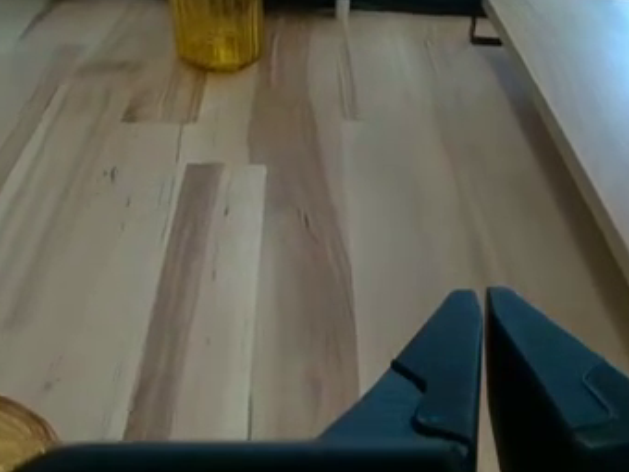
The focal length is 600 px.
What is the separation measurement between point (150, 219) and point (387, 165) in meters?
0.134

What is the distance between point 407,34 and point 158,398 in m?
0.357

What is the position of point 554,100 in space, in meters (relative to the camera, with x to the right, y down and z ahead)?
(0.141, -0.080, 0.334)

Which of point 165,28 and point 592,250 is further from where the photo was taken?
point 165,28

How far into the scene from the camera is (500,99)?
1.370ft

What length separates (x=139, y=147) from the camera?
0.367 m

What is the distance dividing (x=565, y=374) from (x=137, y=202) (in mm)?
291

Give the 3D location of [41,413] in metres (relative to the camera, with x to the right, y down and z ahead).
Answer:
(-0.099, 0.065, 0.246)

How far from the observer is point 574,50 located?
38.2cm

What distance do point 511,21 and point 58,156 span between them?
30.7cm

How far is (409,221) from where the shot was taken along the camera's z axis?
0.323 metres

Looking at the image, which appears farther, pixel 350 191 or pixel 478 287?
pixel 350 191

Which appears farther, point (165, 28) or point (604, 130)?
point (165, 28)

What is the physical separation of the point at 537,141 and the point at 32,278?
0.971 feet

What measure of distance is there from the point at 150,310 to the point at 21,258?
6.9 cm

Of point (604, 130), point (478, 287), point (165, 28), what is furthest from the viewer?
point (165, 28)

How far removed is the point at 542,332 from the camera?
0.263ft

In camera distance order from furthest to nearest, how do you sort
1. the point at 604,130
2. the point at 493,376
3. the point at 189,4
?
the point at 189,4 → the point at 604,130 → the point at 493,376

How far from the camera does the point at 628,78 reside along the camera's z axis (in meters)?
0.359

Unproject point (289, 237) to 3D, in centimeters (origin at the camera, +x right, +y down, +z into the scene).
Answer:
(-1.1, 0.1, 31.3)

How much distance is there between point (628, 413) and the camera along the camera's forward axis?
57 mm

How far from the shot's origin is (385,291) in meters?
0.287

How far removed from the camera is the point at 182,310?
28.0cm
